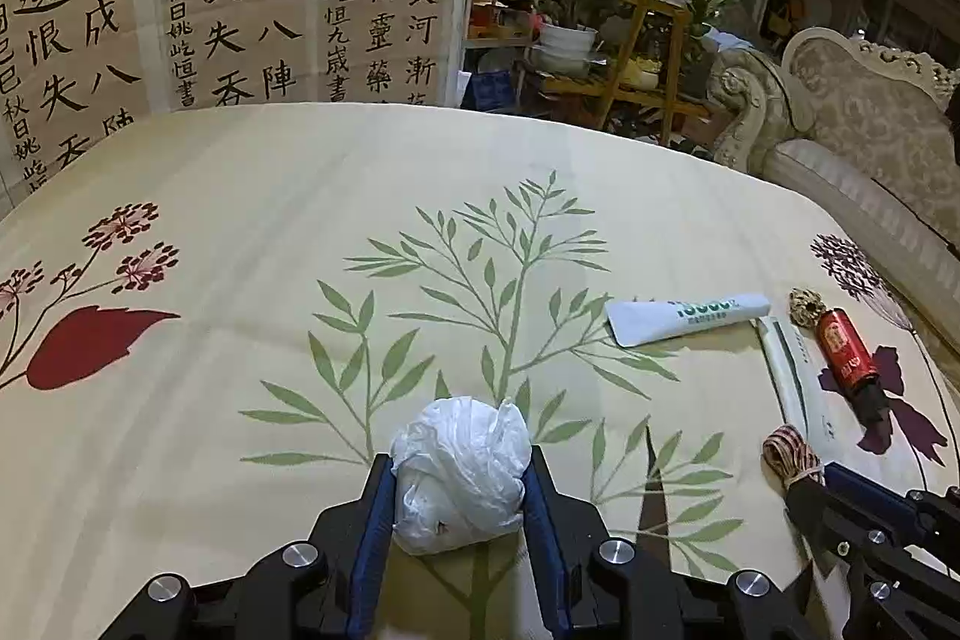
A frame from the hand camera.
<question>need width of the crumpled white tissue ball at (x=460, y=484)
[cm] Number only.</question>
<answer>3.2</answer>
<question>Which of these two is further from the camera: the counter at (x=226, y=375), the crumpled white tissue ball at (x=460, y=484)?</question>
<answer>counter</answer>
